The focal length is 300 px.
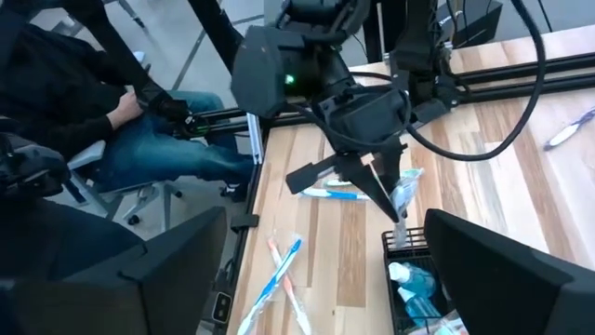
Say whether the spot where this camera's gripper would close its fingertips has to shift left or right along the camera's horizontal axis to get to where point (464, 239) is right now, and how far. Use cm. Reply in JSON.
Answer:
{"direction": "right", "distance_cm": 3.6}

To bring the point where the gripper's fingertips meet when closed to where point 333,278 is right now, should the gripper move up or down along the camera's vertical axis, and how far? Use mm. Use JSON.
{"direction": "down", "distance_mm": 165}

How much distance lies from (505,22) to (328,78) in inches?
81.71

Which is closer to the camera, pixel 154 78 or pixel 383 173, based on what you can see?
pixel 383 173

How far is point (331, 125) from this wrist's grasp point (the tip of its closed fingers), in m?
0.199

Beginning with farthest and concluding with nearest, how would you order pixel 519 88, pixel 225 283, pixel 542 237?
pixel 519 88 > pixel 225 283 > pixel 542 237

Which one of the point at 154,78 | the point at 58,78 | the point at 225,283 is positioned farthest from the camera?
the point at 154,78

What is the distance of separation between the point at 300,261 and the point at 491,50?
0.624 m

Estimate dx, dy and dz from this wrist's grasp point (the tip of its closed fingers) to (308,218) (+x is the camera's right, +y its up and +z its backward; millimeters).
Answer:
(10, -77, -474)

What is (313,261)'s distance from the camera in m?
0.531

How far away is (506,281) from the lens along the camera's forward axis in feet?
0.231

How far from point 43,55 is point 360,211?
1.328m

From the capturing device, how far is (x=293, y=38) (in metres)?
0.273

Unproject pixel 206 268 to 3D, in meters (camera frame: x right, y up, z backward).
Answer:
(-0.027, -0.030, -0.090)

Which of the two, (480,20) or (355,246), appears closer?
(355,246)

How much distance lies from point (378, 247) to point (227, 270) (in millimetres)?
280

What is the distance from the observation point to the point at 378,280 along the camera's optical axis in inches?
18.96

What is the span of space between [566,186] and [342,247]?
0.369m

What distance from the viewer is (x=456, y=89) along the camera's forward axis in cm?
61.0

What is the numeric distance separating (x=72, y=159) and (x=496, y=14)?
2151 mm

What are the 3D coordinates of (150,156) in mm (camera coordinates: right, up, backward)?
(-585, 48, -1193)

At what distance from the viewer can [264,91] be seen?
0.261 meters

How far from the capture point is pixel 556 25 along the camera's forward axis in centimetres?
176.1

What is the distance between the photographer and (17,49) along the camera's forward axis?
3.512ft

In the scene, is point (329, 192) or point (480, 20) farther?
point (480, 20)

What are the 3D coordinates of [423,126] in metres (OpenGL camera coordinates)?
(0.258, 0.088, -0.617)

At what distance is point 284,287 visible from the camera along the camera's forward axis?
0.519 meters
